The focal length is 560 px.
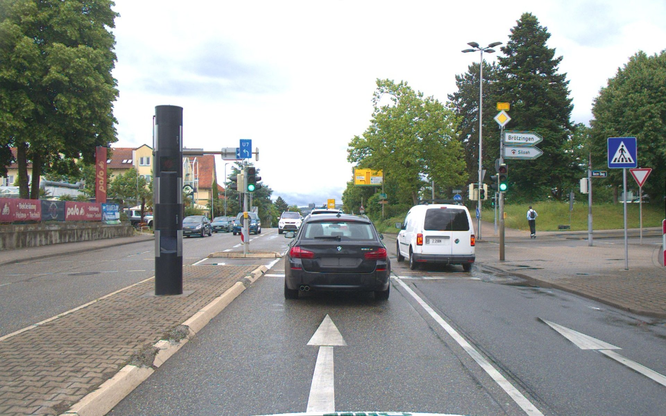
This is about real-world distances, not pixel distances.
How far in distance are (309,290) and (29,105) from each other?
2968cm

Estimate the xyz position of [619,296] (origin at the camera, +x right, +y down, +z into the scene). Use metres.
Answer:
(4.92, 1.54, 9.82)

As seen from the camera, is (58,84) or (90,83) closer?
(90,83)

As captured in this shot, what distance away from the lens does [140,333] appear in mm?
6412

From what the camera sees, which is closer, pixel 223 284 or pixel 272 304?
pixel 272 304

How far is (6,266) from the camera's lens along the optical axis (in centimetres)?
1811

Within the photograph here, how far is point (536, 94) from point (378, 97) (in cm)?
1781

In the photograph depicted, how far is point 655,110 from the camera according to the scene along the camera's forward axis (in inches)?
1893

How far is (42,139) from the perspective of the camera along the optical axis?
3307 centimetres

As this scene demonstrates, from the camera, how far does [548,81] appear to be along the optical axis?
55.5 m

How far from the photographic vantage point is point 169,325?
6.79 metres

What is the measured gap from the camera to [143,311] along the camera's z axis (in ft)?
25.7

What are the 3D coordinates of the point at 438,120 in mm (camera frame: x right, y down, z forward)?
(9509, -7646, 53106)

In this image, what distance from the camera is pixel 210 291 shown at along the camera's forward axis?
976cm

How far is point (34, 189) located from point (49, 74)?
7.89m

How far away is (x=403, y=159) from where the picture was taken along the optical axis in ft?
171

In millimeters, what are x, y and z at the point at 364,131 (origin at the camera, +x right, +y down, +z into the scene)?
(2466, -6556, 52745)

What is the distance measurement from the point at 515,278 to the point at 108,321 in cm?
968

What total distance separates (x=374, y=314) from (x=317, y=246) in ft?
4.35

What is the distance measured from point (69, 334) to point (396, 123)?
152 feet

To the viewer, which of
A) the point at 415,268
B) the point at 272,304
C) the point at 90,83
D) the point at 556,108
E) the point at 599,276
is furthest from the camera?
the point at 556,108

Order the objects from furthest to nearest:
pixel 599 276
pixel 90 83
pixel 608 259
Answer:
pixel 90 83
pixel 608 259
pixel 599 276

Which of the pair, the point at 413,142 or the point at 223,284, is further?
the point at 413,142
